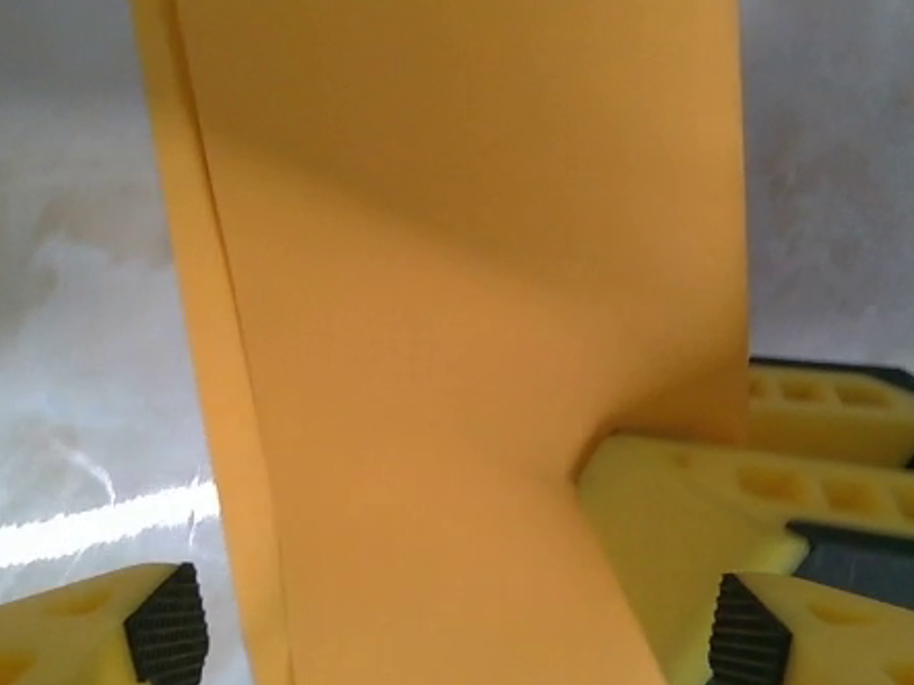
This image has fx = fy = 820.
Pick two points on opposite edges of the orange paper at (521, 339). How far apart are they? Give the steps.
Actual size: about 9.5 cm
Edges: (197, 358), (742, 327)
Apparent size = sqrt((742 - 197)^2 + (358 - 327)^2) = 546 px
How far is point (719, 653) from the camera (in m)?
0.092
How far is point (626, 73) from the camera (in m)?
0.127
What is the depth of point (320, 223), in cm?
13.3
